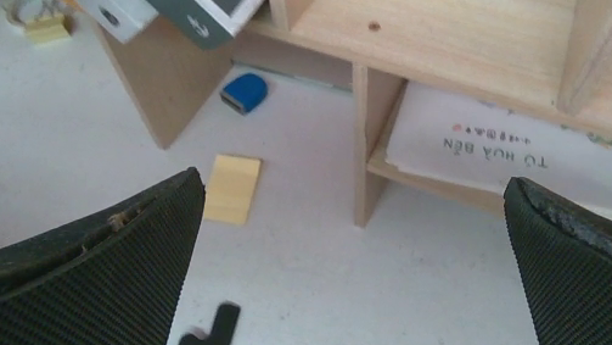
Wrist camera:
Question: 3 in forward along the gripper axis — would that still leave it short of the white booklet at (450, 137)?
Answer: yes

Question: With respect to the gripper, is the white booklet at (450, 137) located on the left or on the right? Use a full sentence.
Answer: For alignment with the white booklet at (450, 137), the direction of travel is right.

